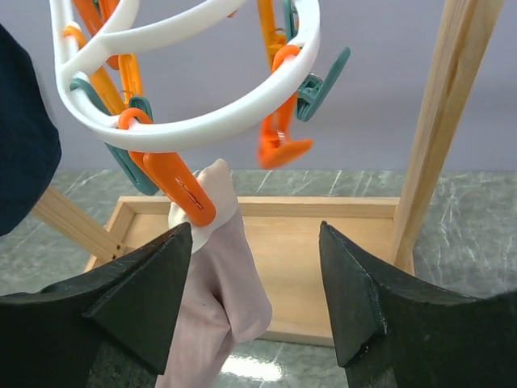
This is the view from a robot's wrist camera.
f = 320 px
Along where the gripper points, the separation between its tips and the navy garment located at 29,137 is 9.2 inches.
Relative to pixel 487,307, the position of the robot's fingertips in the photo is higher.
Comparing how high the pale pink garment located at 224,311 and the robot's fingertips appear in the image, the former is lower.
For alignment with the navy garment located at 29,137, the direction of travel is left.
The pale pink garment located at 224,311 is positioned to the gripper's left.
